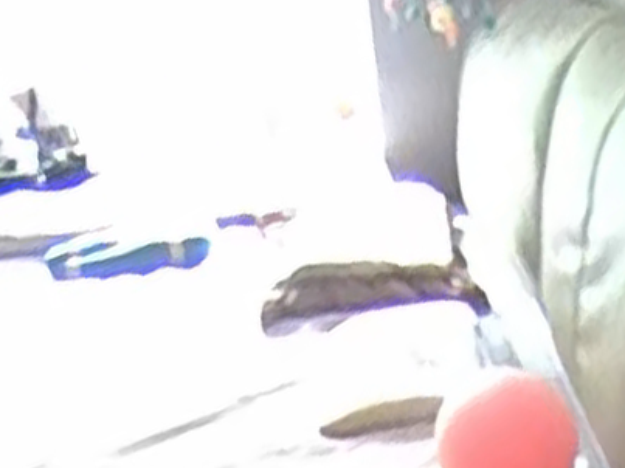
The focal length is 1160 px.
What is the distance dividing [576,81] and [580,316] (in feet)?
1.891

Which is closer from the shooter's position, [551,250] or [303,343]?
[551,250]

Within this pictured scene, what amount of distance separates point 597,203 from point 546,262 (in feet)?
1.123

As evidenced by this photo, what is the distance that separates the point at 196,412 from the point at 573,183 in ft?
2.597

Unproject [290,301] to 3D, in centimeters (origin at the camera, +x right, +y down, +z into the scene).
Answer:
(-4.4, 13.8, 237.2)

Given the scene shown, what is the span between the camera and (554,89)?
223.4cm

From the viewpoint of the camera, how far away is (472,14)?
287.1cm

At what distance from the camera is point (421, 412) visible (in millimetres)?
1750

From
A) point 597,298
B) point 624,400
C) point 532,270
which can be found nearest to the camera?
point 624,400

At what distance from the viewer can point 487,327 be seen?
2.220m

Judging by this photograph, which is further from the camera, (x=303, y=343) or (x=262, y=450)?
(x=303, y=343)

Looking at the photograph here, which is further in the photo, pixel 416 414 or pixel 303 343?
pixel 303 343

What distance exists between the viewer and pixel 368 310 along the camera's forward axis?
232.8 centimetres

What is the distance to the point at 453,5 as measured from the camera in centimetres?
283.0

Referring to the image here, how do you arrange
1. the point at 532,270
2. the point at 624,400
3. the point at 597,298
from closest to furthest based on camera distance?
1. the point at 624,400
2. the point at 597,298
3. the point at 532,270

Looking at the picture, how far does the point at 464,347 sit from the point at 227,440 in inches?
18.83

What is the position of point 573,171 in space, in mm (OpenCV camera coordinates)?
(457, -111, 2008)

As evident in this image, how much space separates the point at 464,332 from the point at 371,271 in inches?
12.37

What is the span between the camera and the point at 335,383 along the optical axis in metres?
2.005

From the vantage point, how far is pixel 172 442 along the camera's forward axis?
76.58 inches

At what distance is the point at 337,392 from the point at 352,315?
36.9cm

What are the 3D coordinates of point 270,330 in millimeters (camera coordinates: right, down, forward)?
(-87, 203, 2431)

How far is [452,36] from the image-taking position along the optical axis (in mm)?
2855
